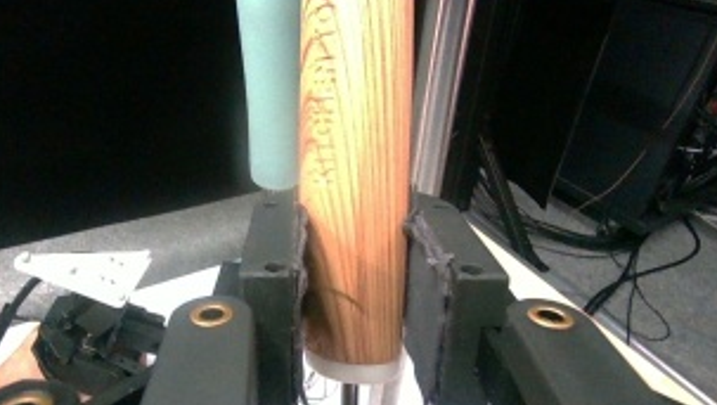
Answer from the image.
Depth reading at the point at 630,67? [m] about 1.41 m
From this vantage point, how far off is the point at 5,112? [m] about 1.07 m
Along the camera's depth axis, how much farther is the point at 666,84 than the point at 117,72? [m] about 0.18 m
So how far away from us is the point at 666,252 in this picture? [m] about 1.67 m
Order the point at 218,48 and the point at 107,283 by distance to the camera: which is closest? the point at 107,283
